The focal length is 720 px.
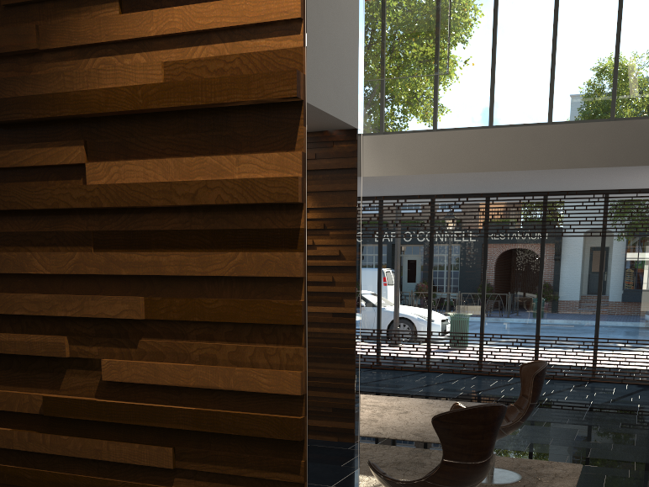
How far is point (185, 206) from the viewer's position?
5.17ft

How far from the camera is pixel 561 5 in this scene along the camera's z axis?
11201mm

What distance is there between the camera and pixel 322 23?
61.4 inches

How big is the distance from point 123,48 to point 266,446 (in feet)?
2.84

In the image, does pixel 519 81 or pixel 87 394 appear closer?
pixel 87 394

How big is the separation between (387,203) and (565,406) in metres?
4.81

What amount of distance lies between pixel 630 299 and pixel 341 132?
9984 mm

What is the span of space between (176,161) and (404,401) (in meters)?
7.63

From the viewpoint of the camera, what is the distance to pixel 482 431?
3.51 m

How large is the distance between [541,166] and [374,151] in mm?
2126

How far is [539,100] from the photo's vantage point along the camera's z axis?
11.2 meters

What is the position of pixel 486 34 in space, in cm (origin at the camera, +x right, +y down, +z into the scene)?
(241, -301, 1162)

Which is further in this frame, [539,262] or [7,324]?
[539,262]

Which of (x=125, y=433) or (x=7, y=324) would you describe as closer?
(x=125, y=433)

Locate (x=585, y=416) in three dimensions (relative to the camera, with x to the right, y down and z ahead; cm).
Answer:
(296, 191, 789)

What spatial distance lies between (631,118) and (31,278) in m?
10.4

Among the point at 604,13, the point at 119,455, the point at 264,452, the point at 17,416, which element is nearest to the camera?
the point at 264,452

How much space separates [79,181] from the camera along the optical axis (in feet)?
5.54

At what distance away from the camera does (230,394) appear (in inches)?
59.9

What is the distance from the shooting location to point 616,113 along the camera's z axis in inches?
425

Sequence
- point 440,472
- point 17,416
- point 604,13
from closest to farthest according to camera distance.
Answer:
point 17,416 → point 440,472 → point 604,13

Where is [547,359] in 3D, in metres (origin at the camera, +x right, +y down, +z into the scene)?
(3.44, 1.74, 10.95)

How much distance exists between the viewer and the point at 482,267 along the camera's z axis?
11.4 metres
